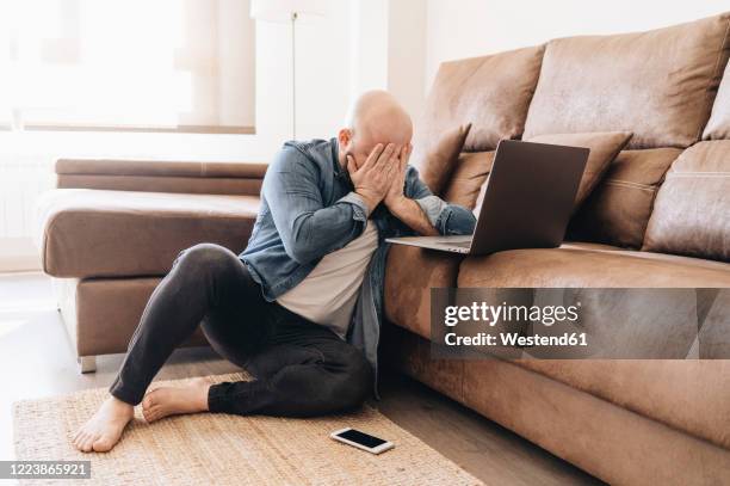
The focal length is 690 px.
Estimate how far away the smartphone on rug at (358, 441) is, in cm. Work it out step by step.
Edge pixels: (335, 431), (389, 450)
Actual span ≈ 12.2 cm
Span in the image = √((389 - 335)² + (450 - 431)²) = 57 px
Distance = focal length × actual span / span in the image = 690 × 12.2 / 57 = 147.7 cm
